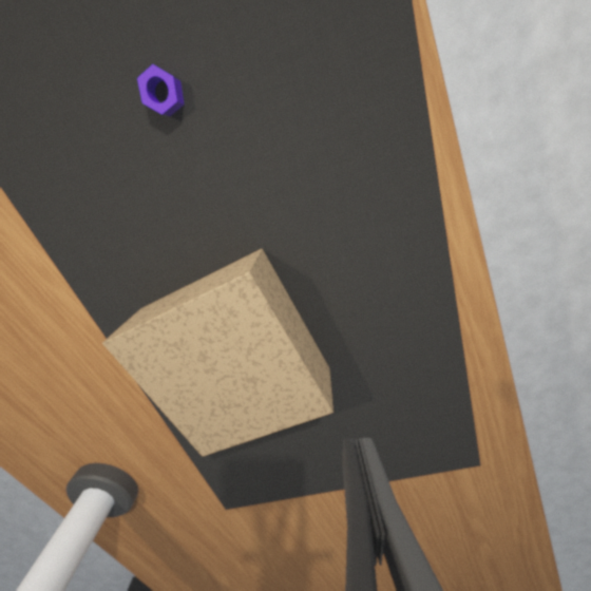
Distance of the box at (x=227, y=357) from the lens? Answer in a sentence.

The box at (x=227, y=357) sits about 0.247 metres away.

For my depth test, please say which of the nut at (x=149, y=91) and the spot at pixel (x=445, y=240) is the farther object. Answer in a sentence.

The spot at pixel (x=445, y=240) is deeper.

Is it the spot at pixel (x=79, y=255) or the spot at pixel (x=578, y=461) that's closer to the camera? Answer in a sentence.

Pretty sure it's the spot at pixel (x=79, y=255).

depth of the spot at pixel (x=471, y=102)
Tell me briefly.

Approximately 0.898 metres.

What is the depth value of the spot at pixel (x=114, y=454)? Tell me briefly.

Estimated at 0.400 metres.

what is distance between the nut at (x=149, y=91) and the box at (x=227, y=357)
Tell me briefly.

Roughly 0.208 metres.

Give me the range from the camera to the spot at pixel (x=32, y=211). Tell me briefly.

Roughly 0.269 metres.

